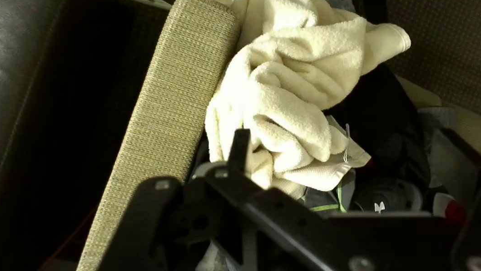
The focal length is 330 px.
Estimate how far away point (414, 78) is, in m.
1.338
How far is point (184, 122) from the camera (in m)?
0.499
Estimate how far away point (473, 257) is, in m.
0.071
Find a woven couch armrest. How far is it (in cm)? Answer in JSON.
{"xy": [165, 89], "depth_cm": 48.6}
